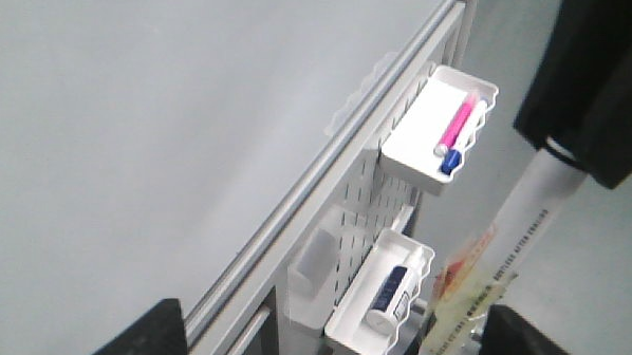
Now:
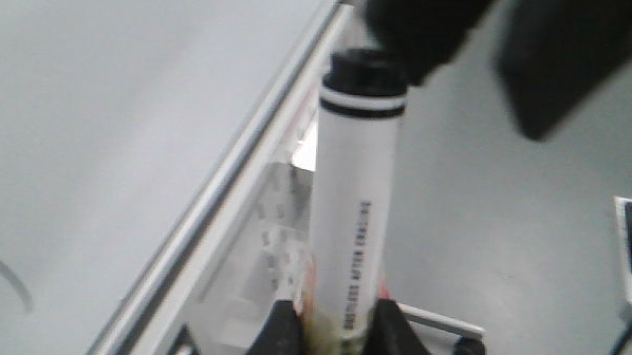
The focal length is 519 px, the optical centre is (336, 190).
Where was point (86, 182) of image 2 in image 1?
[242, 140]
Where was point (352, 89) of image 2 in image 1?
moved
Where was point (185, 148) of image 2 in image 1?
[313, 122]
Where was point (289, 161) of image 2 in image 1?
[379, 148]
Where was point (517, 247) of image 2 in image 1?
[563, 272]
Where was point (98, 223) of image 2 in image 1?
[241, 179]
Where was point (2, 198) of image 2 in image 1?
[187, 143]
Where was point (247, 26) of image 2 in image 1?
[382, 14]
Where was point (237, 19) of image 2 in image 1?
[377, 6]
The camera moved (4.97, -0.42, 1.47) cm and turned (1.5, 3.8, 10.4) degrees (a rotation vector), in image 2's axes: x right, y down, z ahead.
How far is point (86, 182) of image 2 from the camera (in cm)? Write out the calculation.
Same point in image 1: (242, 140)
Lens distortion: small
Without the rotation = (242, 140) rotated by (-1.5, -3.8, -10.4) degrees = (200, 174)
Shift in x = 200 - 86 = 114 px
Pixels from centre = 200 - 336 = -136 px
Depth = (focal length * move right - pixels from centre * move ahead) / shift = (519 * 4.97 - (-136) * 1.47) / 114 = (2579.43 - (-199.92)) / 114 = 2779.35 / 114 = 24.4 cm
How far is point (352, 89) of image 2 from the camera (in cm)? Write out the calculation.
Same point in image 1: it moved, so can't triangulate
Depth by eye ≈ 8.2 cm
